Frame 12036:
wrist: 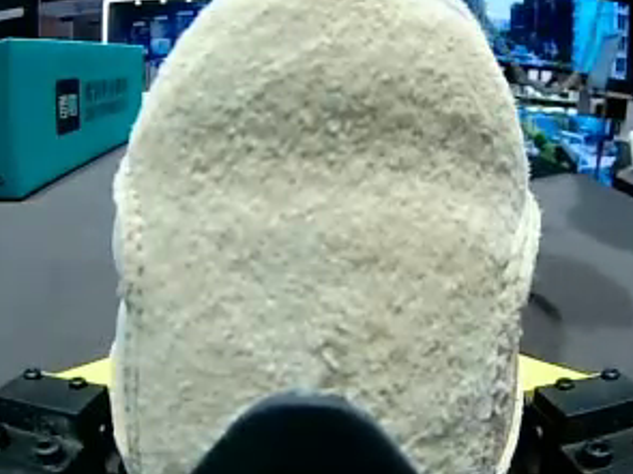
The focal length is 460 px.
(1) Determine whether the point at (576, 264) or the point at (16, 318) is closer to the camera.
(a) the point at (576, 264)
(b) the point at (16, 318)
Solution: b
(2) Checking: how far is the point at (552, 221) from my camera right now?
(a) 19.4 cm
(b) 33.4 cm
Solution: b
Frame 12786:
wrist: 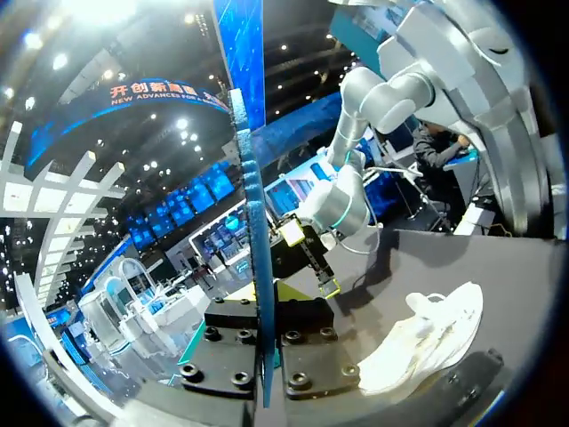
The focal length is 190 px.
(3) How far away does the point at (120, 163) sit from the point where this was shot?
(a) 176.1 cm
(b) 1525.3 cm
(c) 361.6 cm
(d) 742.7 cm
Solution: c
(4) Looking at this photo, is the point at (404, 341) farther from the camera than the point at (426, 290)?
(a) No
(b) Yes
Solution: a
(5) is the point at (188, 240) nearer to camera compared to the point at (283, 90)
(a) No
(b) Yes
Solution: a
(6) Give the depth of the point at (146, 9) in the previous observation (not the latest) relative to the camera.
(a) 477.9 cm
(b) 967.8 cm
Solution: a
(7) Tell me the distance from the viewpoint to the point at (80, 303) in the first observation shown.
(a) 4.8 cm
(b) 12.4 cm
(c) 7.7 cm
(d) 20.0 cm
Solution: d
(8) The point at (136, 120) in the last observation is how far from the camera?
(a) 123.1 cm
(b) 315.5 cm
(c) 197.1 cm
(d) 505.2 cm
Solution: b
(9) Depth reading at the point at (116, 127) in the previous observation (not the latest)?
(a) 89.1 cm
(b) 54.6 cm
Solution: b
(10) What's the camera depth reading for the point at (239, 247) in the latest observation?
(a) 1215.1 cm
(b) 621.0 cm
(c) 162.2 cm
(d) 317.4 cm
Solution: b
